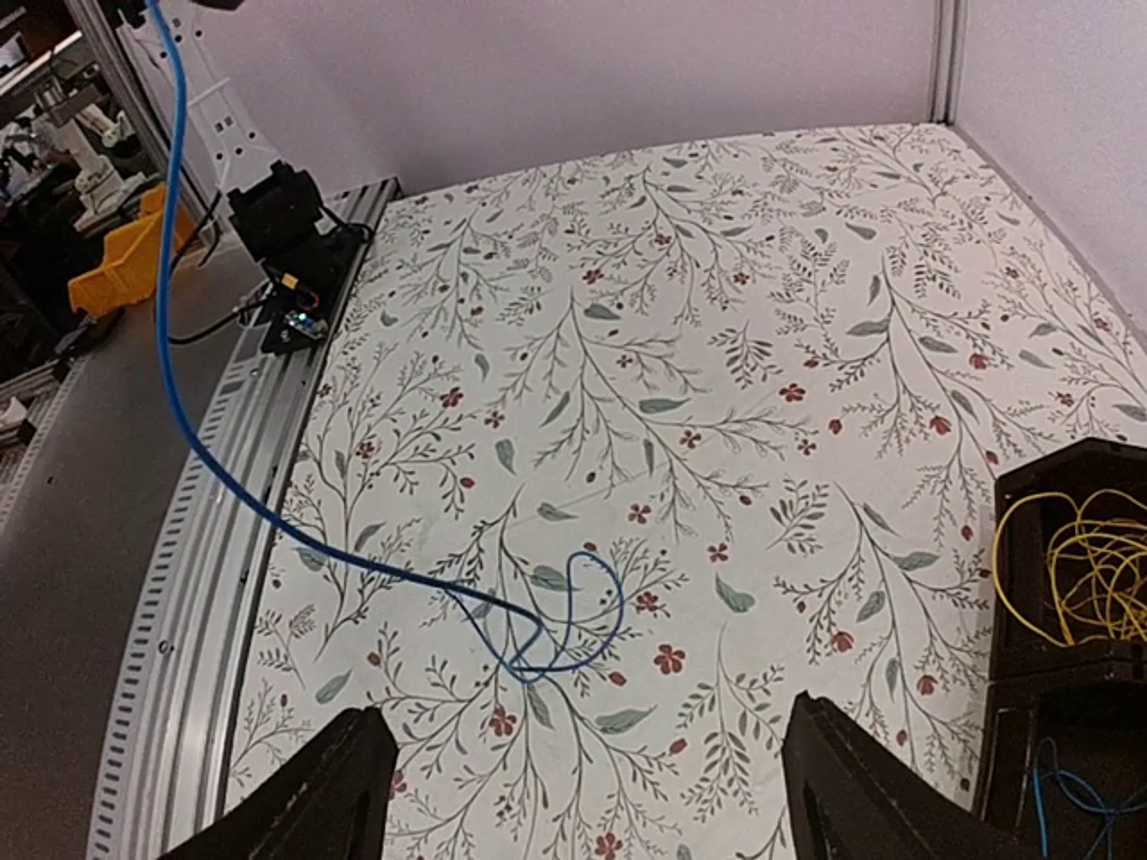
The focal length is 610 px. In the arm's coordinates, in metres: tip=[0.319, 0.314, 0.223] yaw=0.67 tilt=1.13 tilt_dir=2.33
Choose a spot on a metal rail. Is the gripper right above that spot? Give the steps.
Metal rail: at (162, 783)
Spot straight below the gripper: (662, 805)
Error right in the picture ≈ -0.328 m
Error up in the picture ≈ -0.015 m (measured parallel to the ground, though from here the point appears above the landing spot)
Picture right, in the arm's axes = (cos(yaw), sin(yaw)) = (cos(0.67), sin(0.67)) = (0.784, 0.621)
Picture up, in the arm's axes = (-sin(yaw), cos(yaw)) = (-0.621, 0.784)
Move = error right · picture right + error up · picture up = -0.328 · (0.784, 0.621) + (-0.015) · (-0.621, 0.784) = (-0.248, -0.215) m
Target = tip + move = (0.319, 0.314) + (-0.248, -0.215) = (0.071, 0.099) m
Length of the move = √((-0.248)² + (-0.215)²) = 0.328 m
Lined up (within 0.02 m)? 0.328 ≥ 0.02, so no
